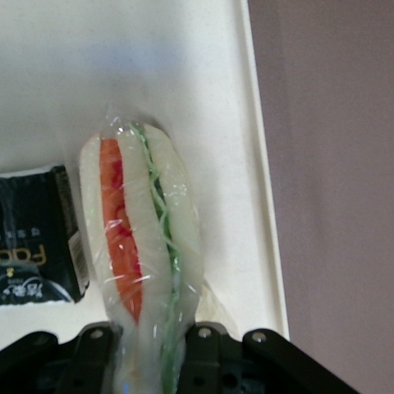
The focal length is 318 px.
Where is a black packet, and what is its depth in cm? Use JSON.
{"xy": [16, 238], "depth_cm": 16.0}
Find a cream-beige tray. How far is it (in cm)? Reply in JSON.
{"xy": [78, 83], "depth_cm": 17.1}
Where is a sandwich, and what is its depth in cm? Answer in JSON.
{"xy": [139, 246], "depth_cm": 12.0}
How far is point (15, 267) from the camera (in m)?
0.163
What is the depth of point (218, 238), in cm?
19.3
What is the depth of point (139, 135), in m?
0.141
